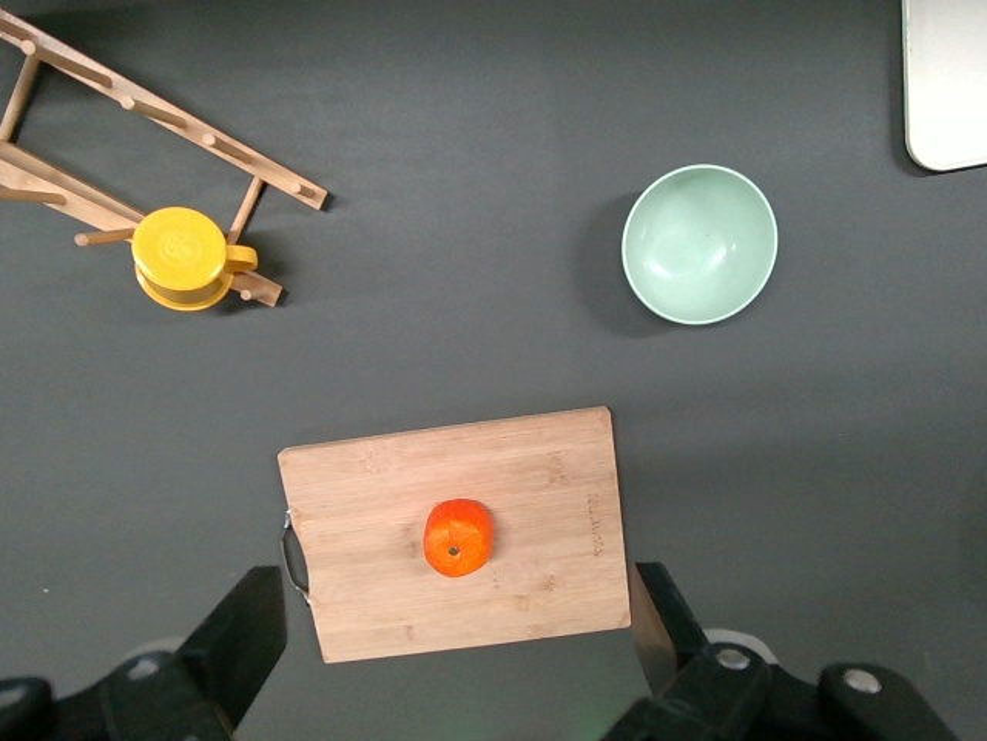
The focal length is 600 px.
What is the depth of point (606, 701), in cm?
65.3
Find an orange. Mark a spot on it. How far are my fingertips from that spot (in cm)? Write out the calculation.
Where the fingertips would meet: at (460, 603), depth ≈ 16.4 cm
Orange: at (458, 537), depth ≈ 54.8 cm
Ahead = object depth - fingertip depth = 54.8 - 16.4 = 38.4 cm
Right of the fingertips ≈ -2.6 cm
Down from the fingertips ≈ 8.5 cm
Total distance = sqrt(ahead^2 + right^2 + down^2) = sqrt(38.4^2 + (-2.6)^2 + 8.5^2) = 39.4 cm
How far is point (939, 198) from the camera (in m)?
0.556
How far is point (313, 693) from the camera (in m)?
0.652
